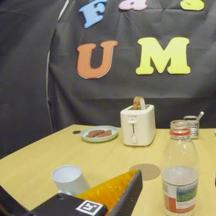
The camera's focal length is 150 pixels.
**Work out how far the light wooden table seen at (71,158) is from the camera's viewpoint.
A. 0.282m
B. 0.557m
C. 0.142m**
B

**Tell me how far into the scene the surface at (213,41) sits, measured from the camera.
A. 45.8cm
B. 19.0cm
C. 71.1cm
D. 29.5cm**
C

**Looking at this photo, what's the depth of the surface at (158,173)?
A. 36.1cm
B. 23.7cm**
A

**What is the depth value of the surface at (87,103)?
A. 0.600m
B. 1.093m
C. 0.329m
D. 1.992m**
B

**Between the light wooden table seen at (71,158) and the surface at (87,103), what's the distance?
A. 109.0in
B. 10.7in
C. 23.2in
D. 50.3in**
C

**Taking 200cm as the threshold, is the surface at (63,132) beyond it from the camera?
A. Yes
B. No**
B

